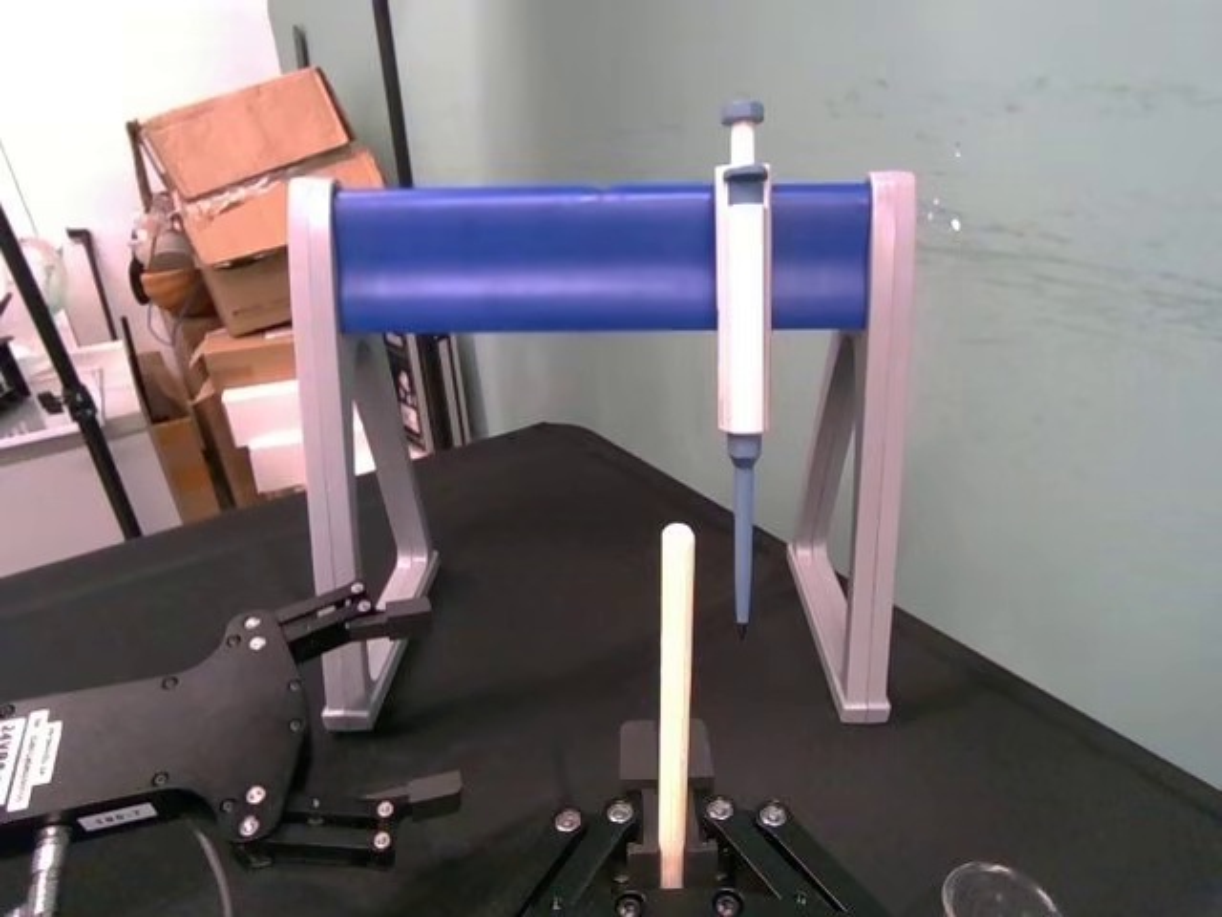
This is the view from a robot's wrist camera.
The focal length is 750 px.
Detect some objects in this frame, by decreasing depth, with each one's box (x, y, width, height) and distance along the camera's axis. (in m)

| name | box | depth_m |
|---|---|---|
| cardboard box | [137, 353, 83, 169] | 1.917 |
| cardboard box | [193, 380, 67, 128] | 1.790 |
| cardboard box | [250, 436, 124, 63] | 1.573 |
| cardboard box | [191, 327, 105, 67] | 1.532 |
| cardboard box | [130, 69, 252, 267] | 1.463 |
| blue and gray pipette stand | [288, 103, 627, 627] | 0.331 |
| white and blue pipette | [714, 101, 57, 535] | 0.326 |

